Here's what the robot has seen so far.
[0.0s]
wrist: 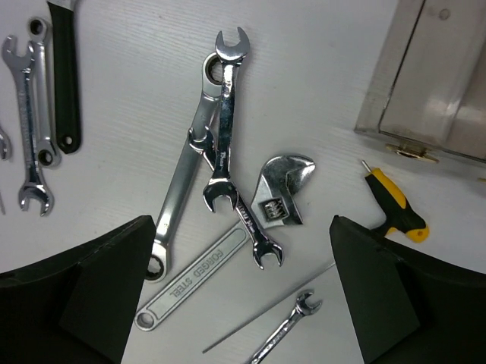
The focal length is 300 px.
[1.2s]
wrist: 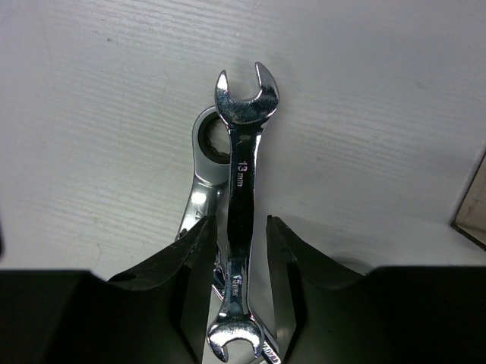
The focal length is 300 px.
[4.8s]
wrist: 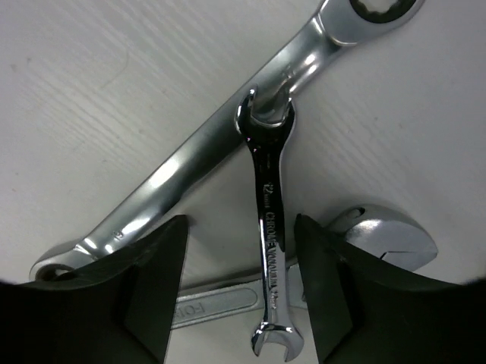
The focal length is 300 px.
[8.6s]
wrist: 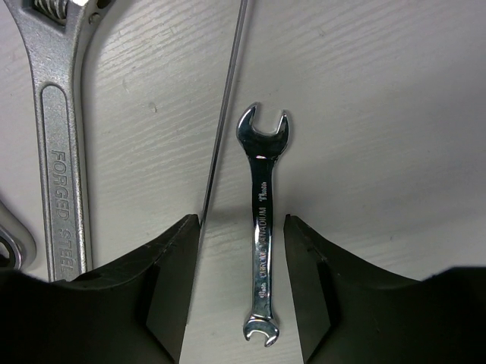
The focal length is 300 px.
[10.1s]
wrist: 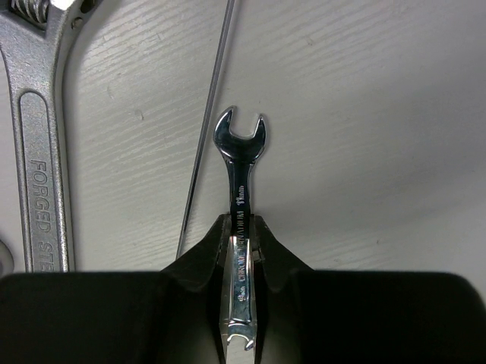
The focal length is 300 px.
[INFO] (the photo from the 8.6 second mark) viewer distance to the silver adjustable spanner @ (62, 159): 145 mm
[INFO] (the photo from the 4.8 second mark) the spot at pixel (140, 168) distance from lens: 146 mm
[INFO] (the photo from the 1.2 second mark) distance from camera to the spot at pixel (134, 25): 142 mm
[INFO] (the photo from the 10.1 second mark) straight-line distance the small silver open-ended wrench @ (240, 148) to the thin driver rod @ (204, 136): 17 mm
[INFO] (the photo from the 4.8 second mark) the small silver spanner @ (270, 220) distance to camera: 139 mm
